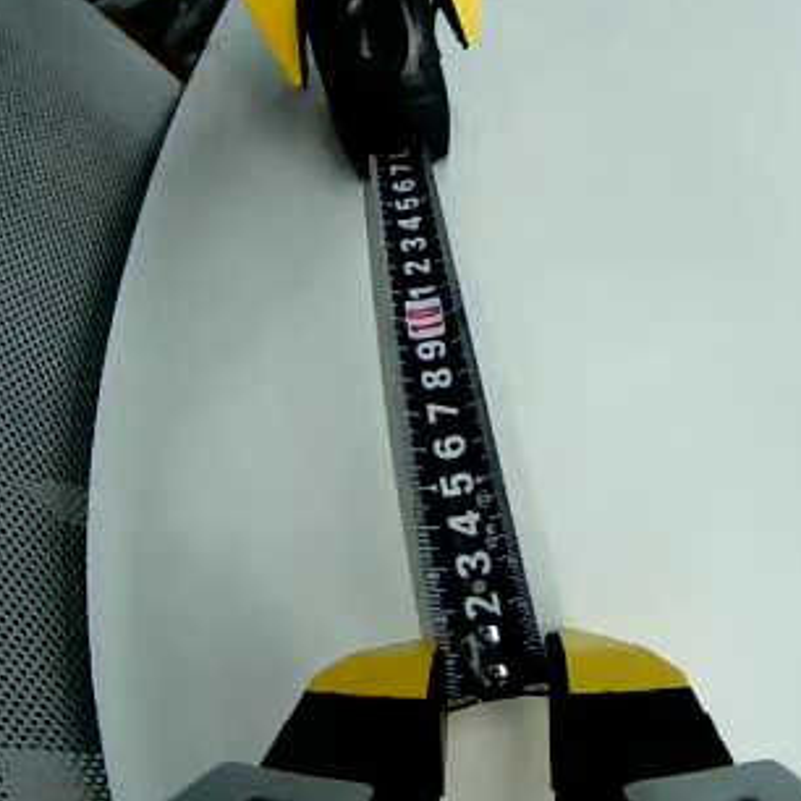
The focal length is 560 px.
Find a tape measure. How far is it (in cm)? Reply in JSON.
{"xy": [480, 613], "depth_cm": 11.7}
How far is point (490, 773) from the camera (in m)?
0.11
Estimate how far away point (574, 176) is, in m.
0.20
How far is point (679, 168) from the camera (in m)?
0.20
